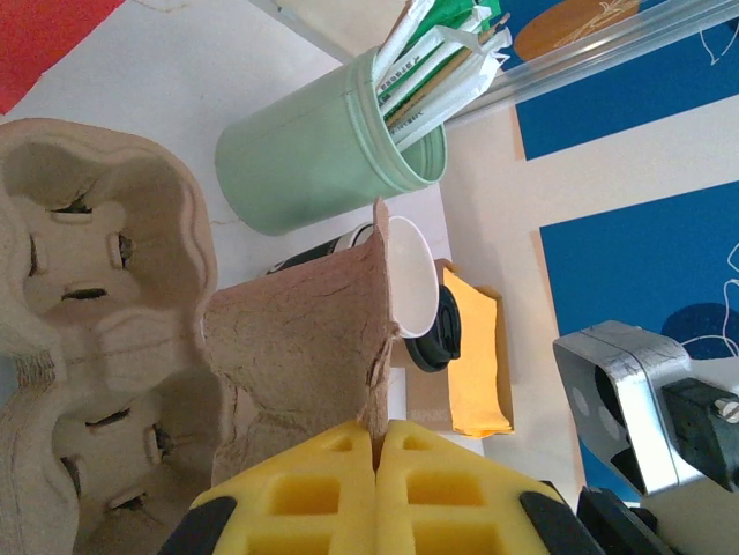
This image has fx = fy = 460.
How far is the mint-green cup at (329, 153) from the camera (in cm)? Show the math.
Real size ≈ 9.5 cm
Endpoints: (296, 91), (358, 207)
Apparent size = √((358 - 296)² + (207 - 91)²) = 132 px
Distance from the camera = focal length × real size / apparent size = 460 × 9.5 / 132 = 33.1 cm
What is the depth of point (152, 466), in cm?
24.1
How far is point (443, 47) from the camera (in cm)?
30.9
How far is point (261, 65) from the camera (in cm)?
43.6
